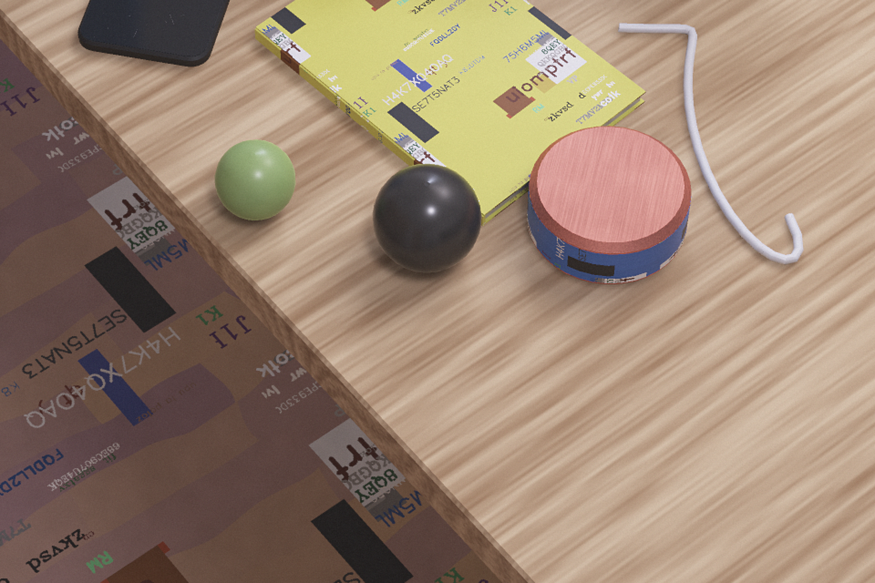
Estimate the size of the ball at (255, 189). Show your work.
Actual size ≈ 4.2 cm
Opposite edges: (255, 139), (255, 219)
Size in the image = 219 − 139 = 80 px
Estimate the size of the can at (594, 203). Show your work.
Actual size ≈ 8.4 cm
Opposite edges: (527, 196), (689, 214)
Size in the image = √((689 − 527)² + (214 − 196)²) = 163 px
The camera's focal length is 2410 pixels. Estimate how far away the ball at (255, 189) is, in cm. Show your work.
Depth = focal length × actual size / size in the image = 2410 × 4.2 / 80 = 126.5 cm
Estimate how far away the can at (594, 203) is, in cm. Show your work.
Depth = focal length × actual size / size in the image = 2410 × 8.4 / 163 = 124.2 cm
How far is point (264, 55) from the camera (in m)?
1.355
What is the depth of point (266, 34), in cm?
135.2
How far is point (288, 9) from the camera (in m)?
1.363
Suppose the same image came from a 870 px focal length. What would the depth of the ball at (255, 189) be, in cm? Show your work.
Depth = focal length × actual size / size in the image = 870 × 4.2 / 80 = 45.7 cm
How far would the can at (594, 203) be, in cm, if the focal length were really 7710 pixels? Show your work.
Depth = focal length × actual size / size in the image = 7710 × 8.4 / 163 = 397.3 cm
